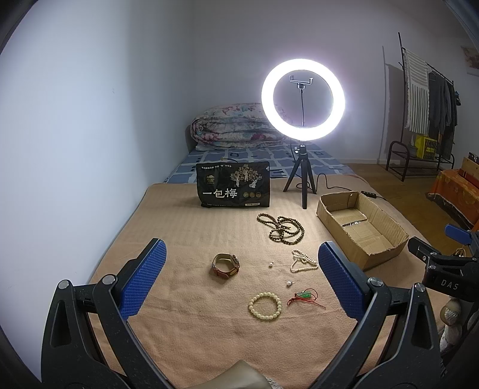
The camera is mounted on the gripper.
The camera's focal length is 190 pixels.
I'd like the real length of the black bag at (223,184), please. Tell me briefly.
Maybe 229 millimeters.
I'd like to know the width of the black bag at (223,184). Tell me briefly.
I'd say 138 millimeters.
How far is the cardboard box at (366,234) from the black bag at (223,184)? Tell me briefly.
456 millimeters or so.
